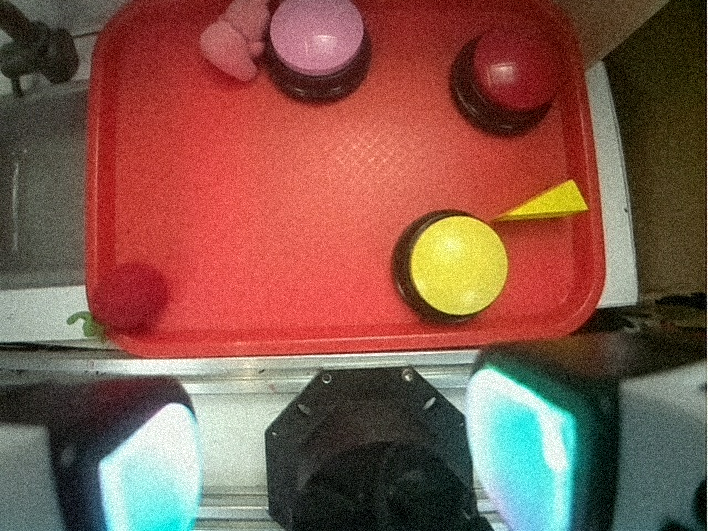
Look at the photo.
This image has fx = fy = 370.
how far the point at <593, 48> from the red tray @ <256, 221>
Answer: It's about 31.1 centimeters.
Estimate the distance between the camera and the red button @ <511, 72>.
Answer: 26.5 centimeters from the camera.
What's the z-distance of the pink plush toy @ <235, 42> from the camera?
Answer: About 26.4 centimeters from the camera.
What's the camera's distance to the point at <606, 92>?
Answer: I'd estimate 30.8 centimeters.
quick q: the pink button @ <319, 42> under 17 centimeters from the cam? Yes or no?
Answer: no
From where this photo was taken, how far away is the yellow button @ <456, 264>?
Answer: The camera is 26.0 centimeters from the yellow button @ <456, 264>.
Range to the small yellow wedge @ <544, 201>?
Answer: It's about 26.5 centimeters away.
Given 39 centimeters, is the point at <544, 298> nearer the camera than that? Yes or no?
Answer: yes
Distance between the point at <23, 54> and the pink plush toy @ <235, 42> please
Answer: 18.5 centimeters or so.
